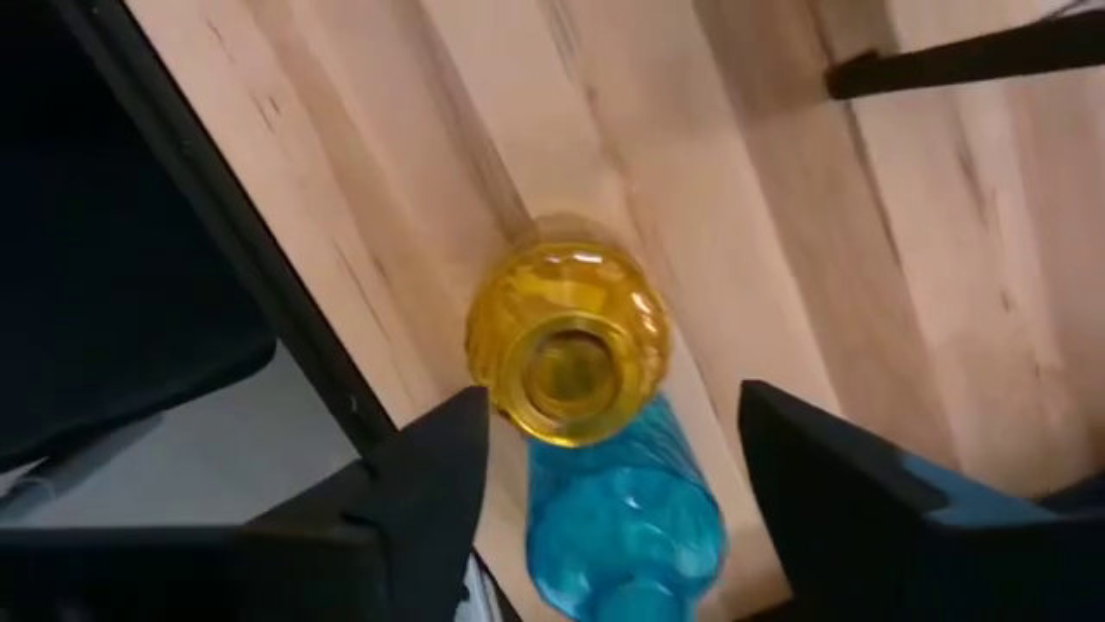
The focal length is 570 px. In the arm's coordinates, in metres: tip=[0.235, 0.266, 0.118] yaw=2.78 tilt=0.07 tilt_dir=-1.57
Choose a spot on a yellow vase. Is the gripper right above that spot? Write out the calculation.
Yellow vase: pixel (567, 353)
Spot straight below the gripper: (608, 349)
Gap right in the image ≈ -0.010 m
Gap up in the image ≈ -0.001 m
Image right, in the arm's axes = (cos(yaw), sin(yaw)) = (cos(2.78), sin(2.78)) = (-0.935, 0.354)
Image up, in the arm's axes = (-sin(yaw), cos(yaw)) = (-0.354, -0.935)
Move = gap right × image right + gap up × image up = -0.010 × (-0.935, 0.354) + (-0.001) × (-0.354, -0.935) = (0.010, -0.003) m
Target = tip + move = (0.235, 0.266) + (0.010, -0.003) = (0.245, 0.263) m
Length of the move = √(0.010² + (-0.003)²) = 0.010 m
Lined up (within 0.02 m)? 0.010 < 0.02, so yes
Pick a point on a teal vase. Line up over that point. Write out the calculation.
Teal vase: pixel (625, 508)
Spot straight below the gripper: (608, 349)
Gap right in the image ≈ 0.006 m
Gap up in the image ≈ -0.047 m
Image right, in the arm's axes = (cos(yaw), sin(yaw)) = (cos(2.78), sin(2.78)) = (-0.935, 0.354)
Image up, in the arm's axes = (-sin(yaw), cos(yaw)) = (-0.354, -0.935)
Move = gap right × image right + gap up × image up = 0.006 × (-0.935, 0.354) + (-0.047) × (-0.354, -0.935) = (0.011, 0.046) m
Target = tip + move = (0.235, 0.266) + (0.011, 0.046) = (0.246, 0.312) m
Length of the move = √(0.011² + 0.046²) = 0.047 m
Lined up before the move (within 0.02 m)? 0.047 ≥ 0.02, so no
